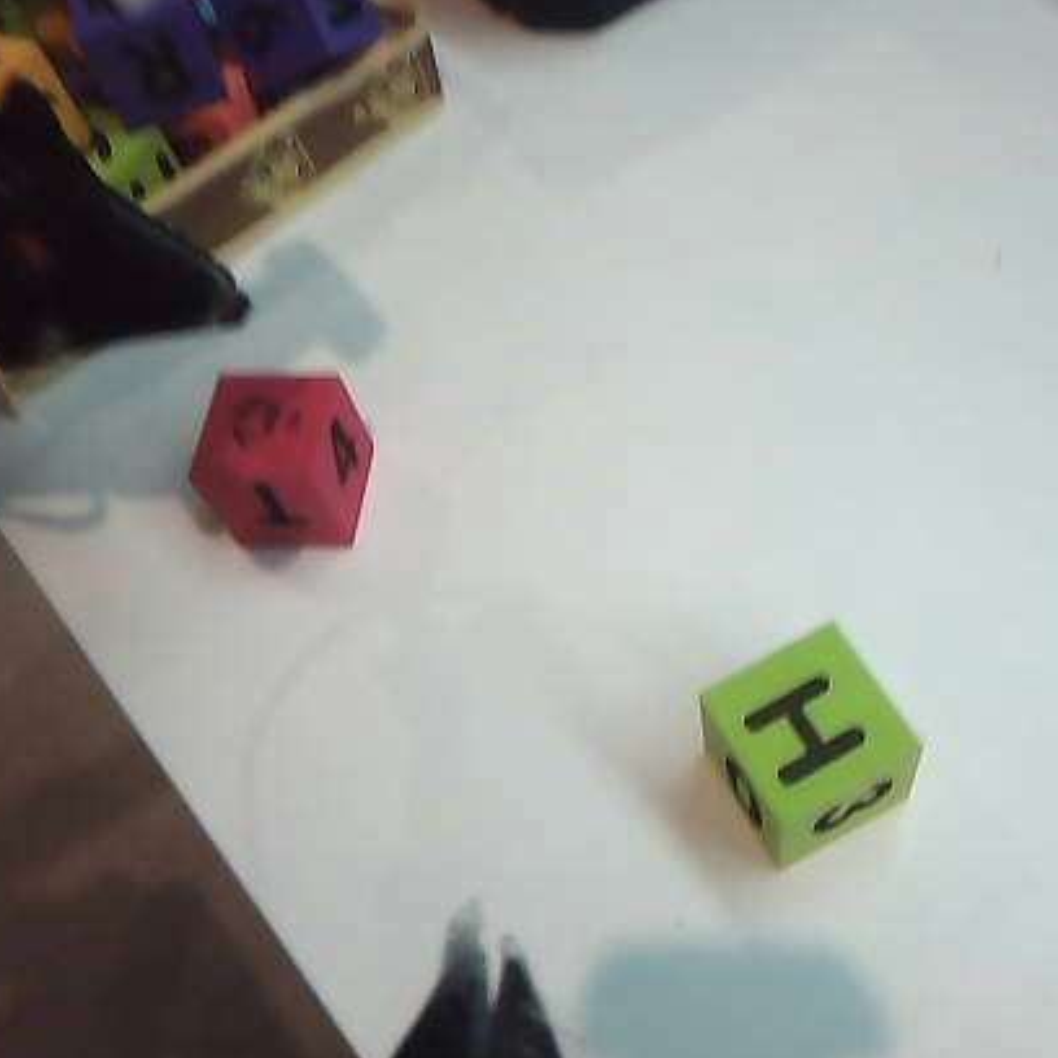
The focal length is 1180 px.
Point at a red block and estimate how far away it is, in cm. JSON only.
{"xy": [283, 457], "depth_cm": 44.7}
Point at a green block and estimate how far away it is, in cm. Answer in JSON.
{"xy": [807, 737], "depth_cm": 36.8}
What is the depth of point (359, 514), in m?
0.491
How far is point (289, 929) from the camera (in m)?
0.406
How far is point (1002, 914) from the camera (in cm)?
38.1
